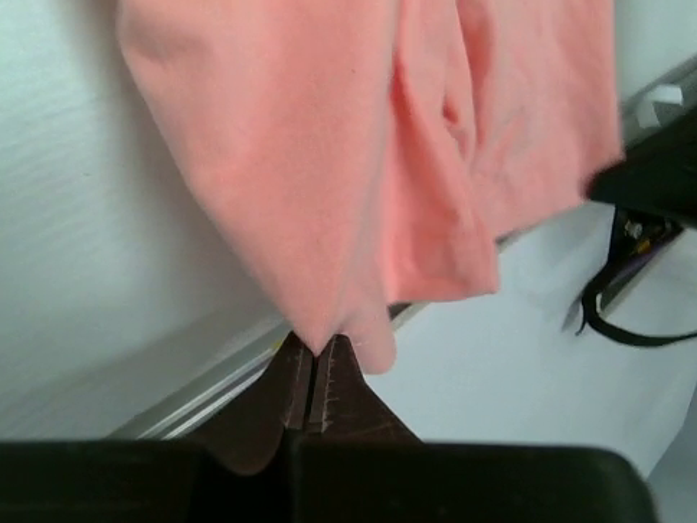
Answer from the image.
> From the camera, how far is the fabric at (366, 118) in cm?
About 14.8cm.
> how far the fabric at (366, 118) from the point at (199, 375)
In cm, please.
About 10.0cm.
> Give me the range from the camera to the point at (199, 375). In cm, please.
About 18.6cm.
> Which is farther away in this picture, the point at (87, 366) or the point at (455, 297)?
The point at (455, 297).
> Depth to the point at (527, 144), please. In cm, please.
About 23.9cm.
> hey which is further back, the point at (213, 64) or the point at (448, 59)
The point at (448, 59).
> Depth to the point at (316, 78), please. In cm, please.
About 14.5cm.
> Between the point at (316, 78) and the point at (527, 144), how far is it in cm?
About 12.6cm.
